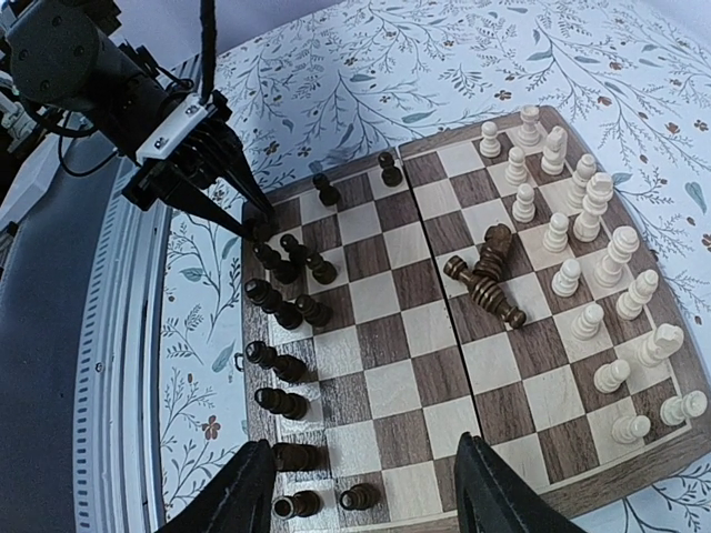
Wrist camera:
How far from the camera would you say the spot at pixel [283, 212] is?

0.30 metres or so.

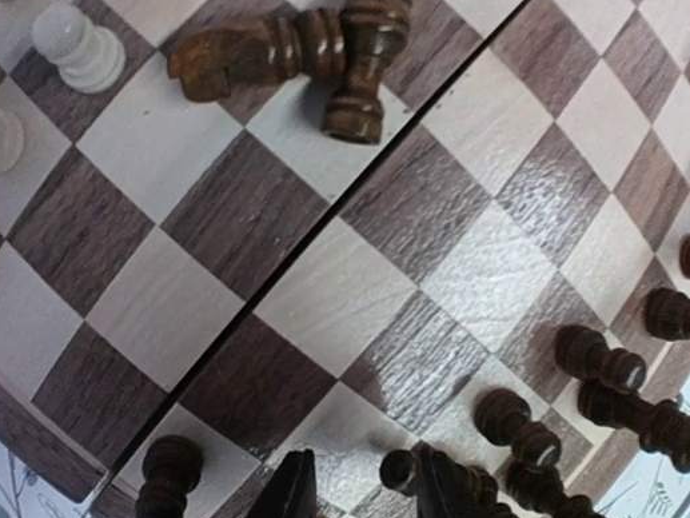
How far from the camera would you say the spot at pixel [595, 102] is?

0.12 metres or so.

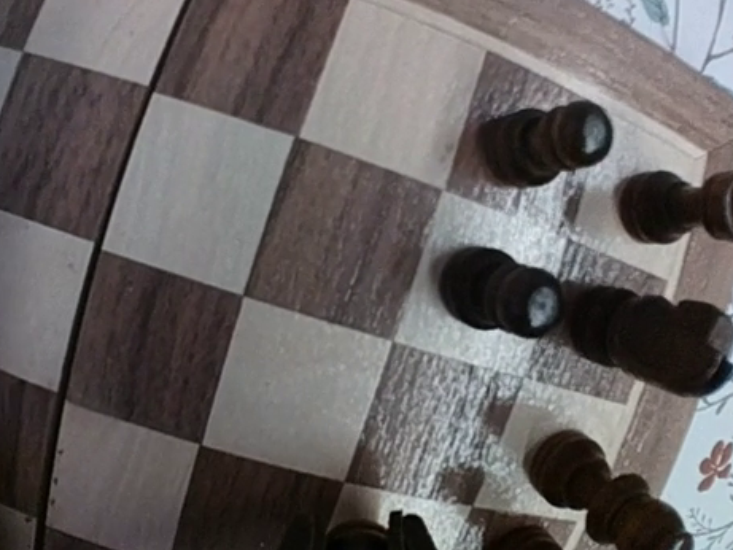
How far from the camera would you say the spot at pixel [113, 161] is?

0.09 metres or so.

